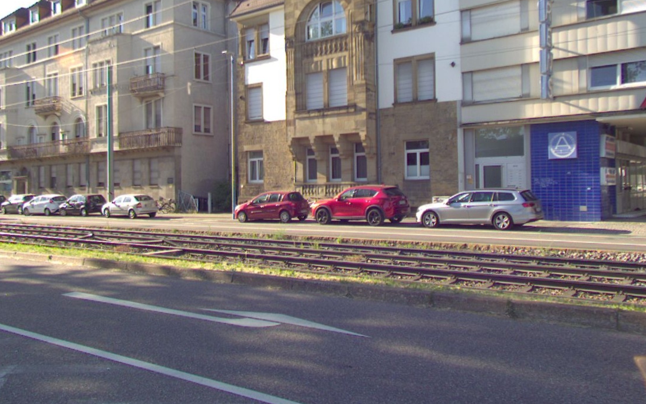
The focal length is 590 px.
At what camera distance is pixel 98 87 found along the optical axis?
4265 cm

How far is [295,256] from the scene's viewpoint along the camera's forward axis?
15.0 metres

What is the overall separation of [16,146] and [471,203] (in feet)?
148

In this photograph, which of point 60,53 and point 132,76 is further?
point 60,53

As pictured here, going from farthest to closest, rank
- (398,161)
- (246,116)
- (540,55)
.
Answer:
(246,116) > (398,161) > (540,55)

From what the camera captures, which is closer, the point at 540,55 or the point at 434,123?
the point at 540,55

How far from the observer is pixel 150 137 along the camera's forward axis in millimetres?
40244

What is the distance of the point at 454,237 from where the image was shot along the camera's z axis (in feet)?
62.3

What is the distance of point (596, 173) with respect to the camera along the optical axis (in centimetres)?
2417

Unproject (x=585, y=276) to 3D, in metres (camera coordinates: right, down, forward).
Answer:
(4.75, 1.31, 11.16)

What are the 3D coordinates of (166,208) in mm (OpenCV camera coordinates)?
(-10658, 442, 39285)

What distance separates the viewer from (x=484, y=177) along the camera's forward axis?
2697 centimetres

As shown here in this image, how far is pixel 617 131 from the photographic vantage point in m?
26.0

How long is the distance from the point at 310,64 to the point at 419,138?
717 cm

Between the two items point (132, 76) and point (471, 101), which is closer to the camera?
point (471, 101)

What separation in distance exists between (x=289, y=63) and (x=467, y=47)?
31.5ft

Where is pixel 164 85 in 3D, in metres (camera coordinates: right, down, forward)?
(-10.88, -7.77, 39.38)

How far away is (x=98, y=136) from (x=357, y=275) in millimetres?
36588

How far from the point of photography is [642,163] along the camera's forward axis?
31.0m

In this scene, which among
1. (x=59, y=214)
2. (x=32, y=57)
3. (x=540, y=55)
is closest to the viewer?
(x=540, y=55)

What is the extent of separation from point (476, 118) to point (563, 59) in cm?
418

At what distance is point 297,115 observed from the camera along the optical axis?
3139cm

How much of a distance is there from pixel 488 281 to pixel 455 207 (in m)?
12.4
